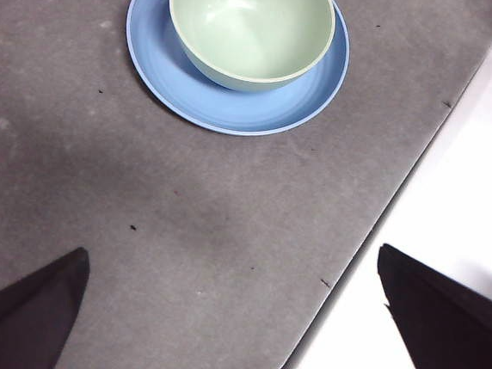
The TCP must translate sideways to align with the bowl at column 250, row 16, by 0.014 meters right.
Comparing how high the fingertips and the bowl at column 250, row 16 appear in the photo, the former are lower.
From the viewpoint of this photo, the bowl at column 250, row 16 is 0.378 meters away.
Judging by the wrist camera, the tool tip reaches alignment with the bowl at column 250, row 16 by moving up.
